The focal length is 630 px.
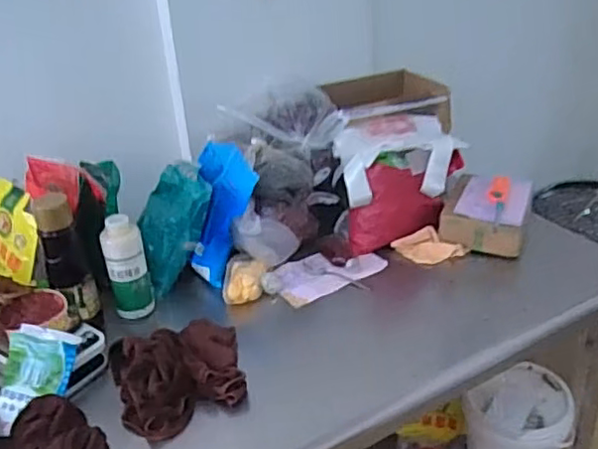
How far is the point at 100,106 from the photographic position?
1.224m

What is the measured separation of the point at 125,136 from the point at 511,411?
3.360ft

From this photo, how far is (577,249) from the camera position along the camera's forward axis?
1.368m

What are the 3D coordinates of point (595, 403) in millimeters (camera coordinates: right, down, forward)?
(679, 410, 1431)

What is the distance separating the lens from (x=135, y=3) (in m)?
1.194

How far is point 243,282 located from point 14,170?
0.474 meters

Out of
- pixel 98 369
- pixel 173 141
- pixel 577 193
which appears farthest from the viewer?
pixel 577 193

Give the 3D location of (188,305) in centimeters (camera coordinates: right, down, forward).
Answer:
(-21.1, 15.5, 121.4)

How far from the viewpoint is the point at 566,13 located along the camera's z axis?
2135 millimetres

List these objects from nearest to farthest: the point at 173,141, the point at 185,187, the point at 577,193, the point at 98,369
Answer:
the point at 98,369 < the point at 185,187 < the point at 173,141 < the point at 577,193

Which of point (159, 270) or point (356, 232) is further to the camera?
point (356, 232)

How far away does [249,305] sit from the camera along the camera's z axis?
1171 mm

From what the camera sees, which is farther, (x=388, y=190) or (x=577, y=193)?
(x=577, y=193)

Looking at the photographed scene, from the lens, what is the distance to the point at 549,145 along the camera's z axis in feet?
7.676

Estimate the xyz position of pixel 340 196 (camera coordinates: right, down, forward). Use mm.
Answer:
(88, -60, 1326)

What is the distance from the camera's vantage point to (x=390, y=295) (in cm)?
124.2

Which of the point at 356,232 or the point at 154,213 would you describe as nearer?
the point at 154,213

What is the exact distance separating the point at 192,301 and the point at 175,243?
4.63 inches

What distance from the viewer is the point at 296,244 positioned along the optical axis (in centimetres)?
125.9

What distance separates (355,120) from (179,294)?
0.505 meters

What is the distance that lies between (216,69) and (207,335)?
0.546m

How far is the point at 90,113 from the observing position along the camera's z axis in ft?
4.005

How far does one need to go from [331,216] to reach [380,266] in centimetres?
18.3
